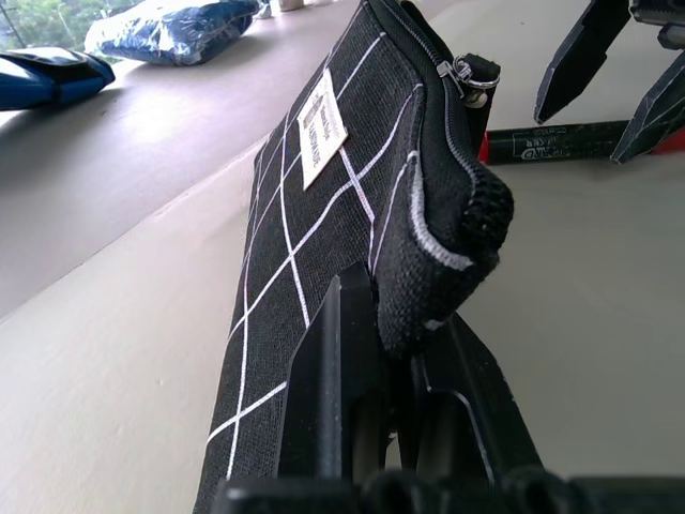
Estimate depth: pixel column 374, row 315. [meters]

0.069 m

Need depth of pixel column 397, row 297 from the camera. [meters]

0.064 m

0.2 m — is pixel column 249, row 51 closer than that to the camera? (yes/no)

no

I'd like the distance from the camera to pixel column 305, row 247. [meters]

0.139 m

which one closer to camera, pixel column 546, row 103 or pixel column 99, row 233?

pixel column 546, row 103

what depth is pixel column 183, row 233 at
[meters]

0.244 m

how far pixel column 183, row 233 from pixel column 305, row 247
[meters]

0.133 m

